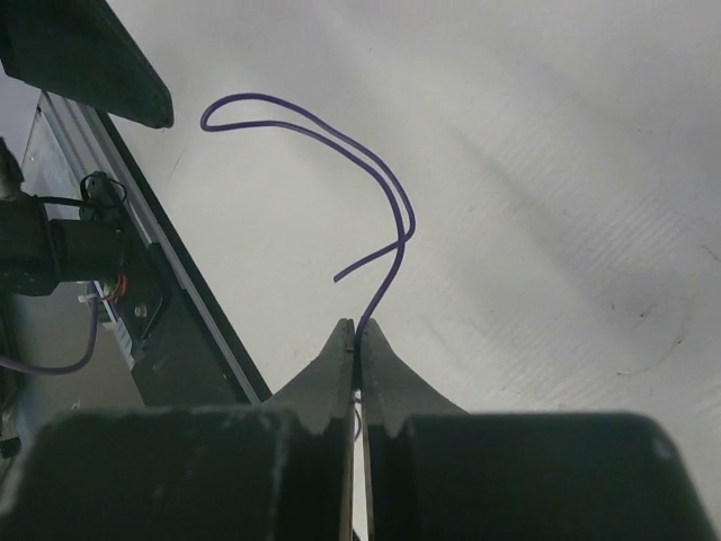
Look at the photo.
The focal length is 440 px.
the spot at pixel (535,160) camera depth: 223 millimetres
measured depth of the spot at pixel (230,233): 370 millimetres
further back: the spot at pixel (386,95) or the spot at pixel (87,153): the spot at pixel (87,153)
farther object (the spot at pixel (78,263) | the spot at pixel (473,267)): the spot at pixel (78,263)
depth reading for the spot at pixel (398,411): 75 millimetres
